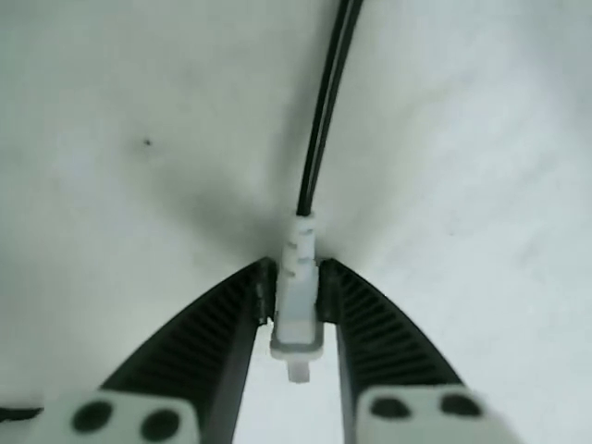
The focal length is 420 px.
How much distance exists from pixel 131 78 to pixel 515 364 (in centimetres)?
14.3

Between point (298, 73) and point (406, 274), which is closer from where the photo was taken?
point (298, 73)

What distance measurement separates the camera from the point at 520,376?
14.0 centimetres

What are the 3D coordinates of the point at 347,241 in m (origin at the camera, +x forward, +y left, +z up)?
(0.119, -0.016, -0.007)

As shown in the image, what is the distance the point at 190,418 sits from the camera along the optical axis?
72 mm

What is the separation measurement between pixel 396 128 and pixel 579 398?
0.118m

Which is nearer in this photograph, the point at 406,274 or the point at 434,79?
the point at 434,79

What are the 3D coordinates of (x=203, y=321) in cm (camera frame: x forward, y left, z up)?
(10.1, 2.1, -2.5)

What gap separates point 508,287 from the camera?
12.3 cm

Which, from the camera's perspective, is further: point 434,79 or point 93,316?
point 93,316

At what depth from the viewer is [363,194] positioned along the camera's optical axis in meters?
0.112

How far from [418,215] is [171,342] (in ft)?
0.230

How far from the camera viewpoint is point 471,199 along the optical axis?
11.0 centimetres

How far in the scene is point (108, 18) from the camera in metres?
0.095

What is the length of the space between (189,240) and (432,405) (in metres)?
0.078

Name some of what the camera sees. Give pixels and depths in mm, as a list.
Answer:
- small white plug (298, 319): 115 mm

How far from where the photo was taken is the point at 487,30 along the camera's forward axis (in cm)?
9.1

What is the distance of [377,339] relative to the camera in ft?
0.309
